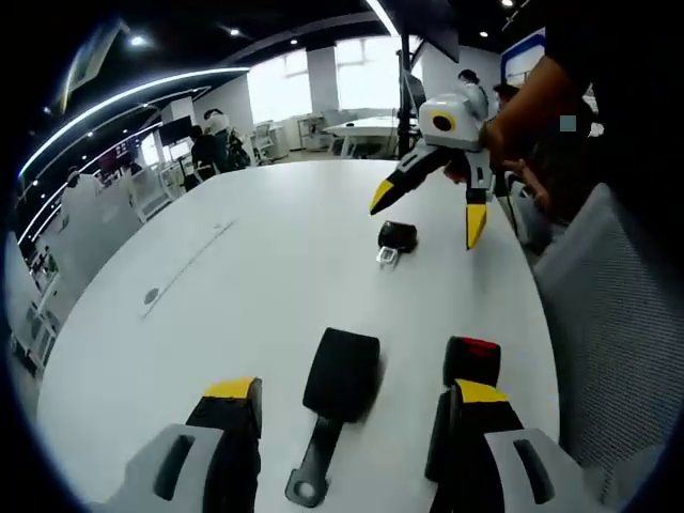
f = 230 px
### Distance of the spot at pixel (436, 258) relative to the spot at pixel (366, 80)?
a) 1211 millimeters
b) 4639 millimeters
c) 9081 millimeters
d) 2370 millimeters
b)

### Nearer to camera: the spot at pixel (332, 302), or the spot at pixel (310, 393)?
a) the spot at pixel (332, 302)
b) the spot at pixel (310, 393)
b)

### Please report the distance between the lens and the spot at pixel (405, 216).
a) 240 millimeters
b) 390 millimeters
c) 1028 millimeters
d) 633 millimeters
b)

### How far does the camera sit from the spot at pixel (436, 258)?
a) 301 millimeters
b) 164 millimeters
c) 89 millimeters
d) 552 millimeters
a)

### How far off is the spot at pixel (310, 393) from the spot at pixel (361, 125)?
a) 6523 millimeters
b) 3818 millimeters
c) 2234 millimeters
c)

